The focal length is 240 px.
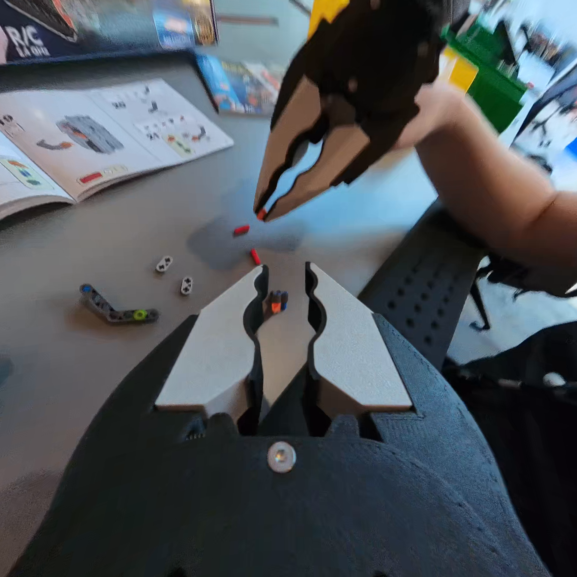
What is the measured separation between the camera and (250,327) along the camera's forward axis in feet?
0.311

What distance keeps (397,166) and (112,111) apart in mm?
404

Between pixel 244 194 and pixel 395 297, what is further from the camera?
pixel 244 194

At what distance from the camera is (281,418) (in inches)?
6.35

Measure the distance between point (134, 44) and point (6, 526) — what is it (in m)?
0.421

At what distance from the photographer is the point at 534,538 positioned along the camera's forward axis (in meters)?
0.165

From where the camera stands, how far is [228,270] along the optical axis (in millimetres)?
218

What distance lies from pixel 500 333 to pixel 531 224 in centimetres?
147.0

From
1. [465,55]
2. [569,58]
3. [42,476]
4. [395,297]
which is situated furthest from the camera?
[569,58]

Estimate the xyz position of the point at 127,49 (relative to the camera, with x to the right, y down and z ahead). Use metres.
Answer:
(-0.180, -0.266, 0.270)

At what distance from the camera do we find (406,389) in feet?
0.220

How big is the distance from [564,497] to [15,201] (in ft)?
1.411

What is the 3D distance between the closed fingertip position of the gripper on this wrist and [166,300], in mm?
104

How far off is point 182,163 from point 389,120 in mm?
203

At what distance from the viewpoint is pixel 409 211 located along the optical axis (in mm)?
362

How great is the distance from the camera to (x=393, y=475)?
4.7cm

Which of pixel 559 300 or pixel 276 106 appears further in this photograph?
pixel 559 300

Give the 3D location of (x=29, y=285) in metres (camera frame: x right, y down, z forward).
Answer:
(-0.174, -0.002, 0.163)

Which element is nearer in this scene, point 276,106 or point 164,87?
point 276,106

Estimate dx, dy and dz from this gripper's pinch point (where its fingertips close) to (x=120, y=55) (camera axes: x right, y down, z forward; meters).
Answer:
(-0.186, -0.245, 0.116)

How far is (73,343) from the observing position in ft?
0.515

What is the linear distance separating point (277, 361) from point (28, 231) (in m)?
0.208

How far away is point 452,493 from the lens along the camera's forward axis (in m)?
0.045

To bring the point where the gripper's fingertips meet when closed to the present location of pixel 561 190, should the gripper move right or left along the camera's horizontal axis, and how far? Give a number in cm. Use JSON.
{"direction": "right", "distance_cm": 33.6}

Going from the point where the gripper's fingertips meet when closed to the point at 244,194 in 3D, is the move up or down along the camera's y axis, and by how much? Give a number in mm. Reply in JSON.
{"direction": "up", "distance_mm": 89}

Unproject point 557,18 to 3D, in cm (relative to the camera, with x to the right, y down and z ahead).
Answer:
(247.1, -248.2, 222.3)

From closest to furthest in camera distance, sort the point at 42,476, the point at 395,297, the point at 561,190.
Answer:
1. the point at 42,476
2. the point at 395,297
3. the point at 561,190
